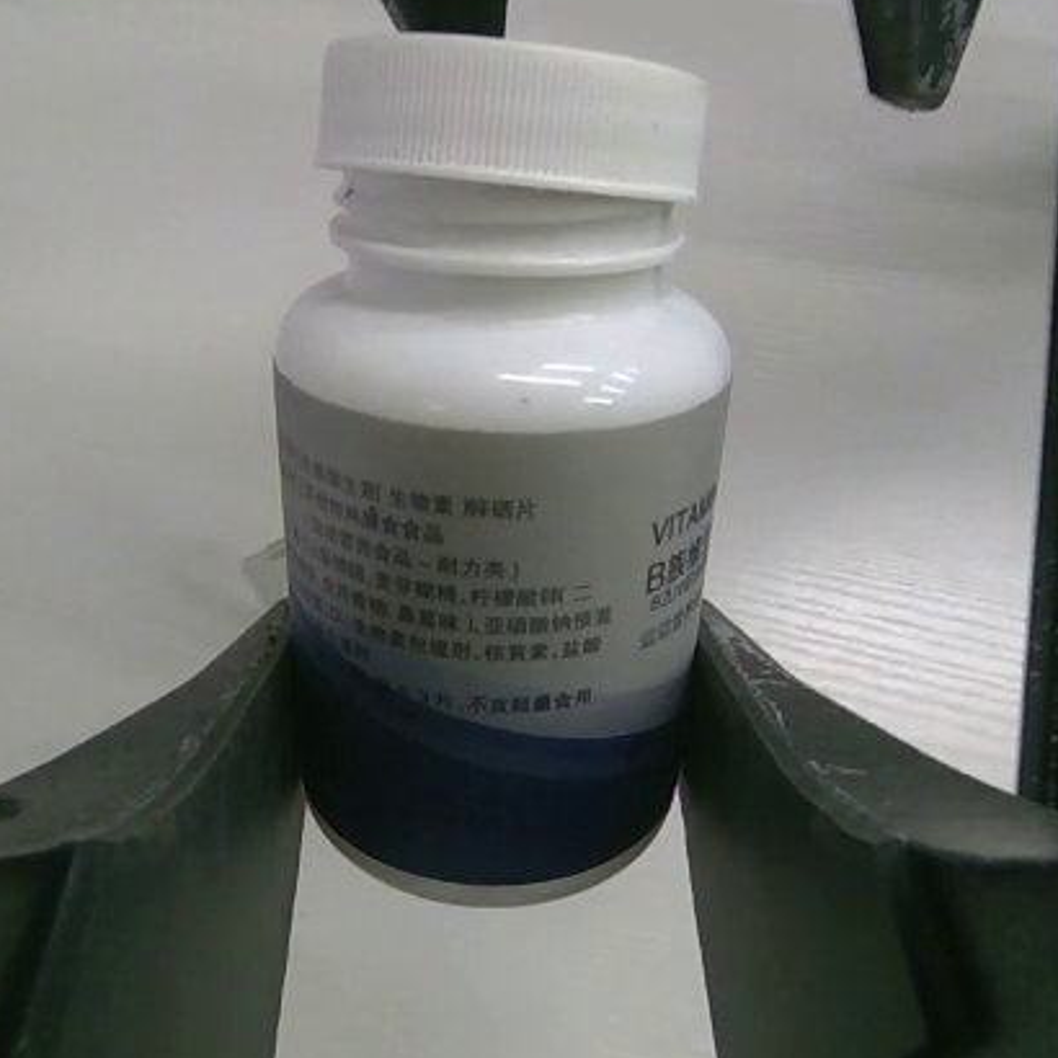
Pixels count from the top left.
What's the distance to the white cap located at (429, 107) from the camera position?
roughly 8.8 centimeters
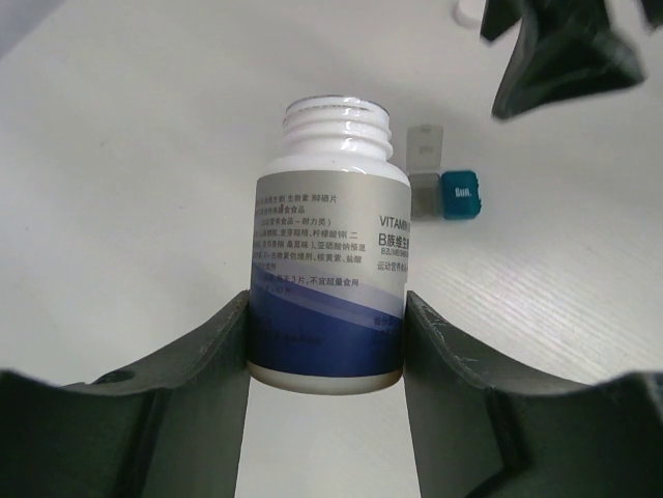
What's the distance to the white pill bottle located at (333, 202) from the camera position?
roughly 11.0 centimeters
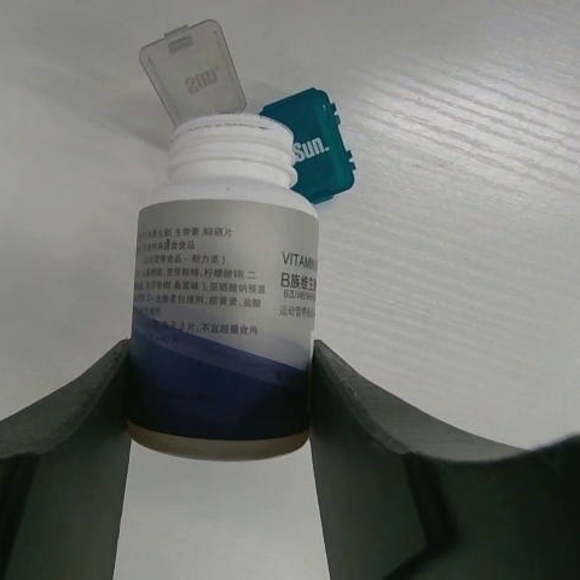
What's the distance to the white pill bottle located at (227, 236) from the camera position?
roughly 11.0 centimeters
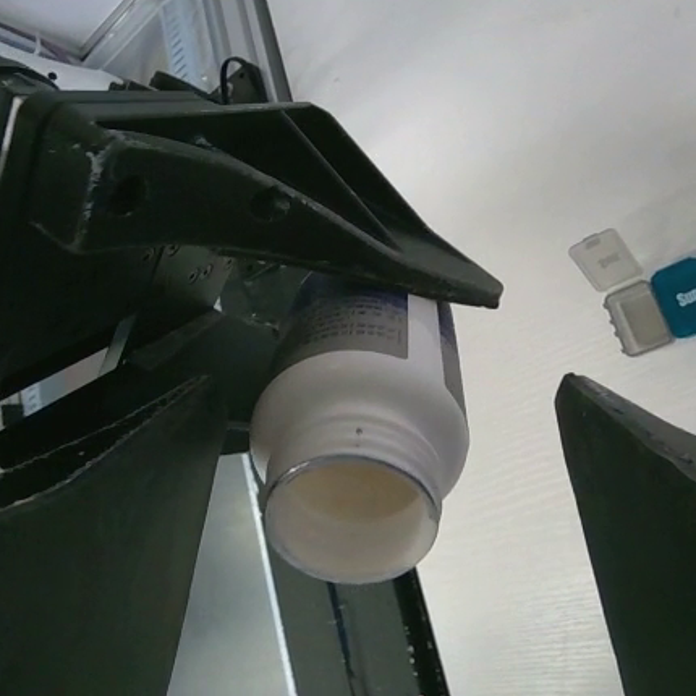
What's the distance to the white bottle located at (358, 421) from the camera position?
roughly 12.5 centimeters
